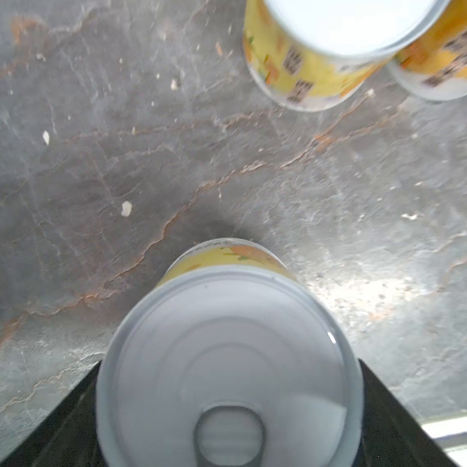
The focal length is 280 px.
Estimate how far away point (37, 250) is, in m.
0.165
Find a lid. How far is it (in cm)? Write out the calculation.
Position in the image: (351, 17)
Endpoints: (273, 17), (438, 17)
Size in the image = 438 - 273 = 165 px
Actual size ≈ 6.0 cm
Distance = focal length · actual size / size in the image = 280 · 6.0 / 165 = 10.2 cm
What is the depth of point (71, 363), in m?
0.168
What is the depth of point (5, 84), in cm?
16.0
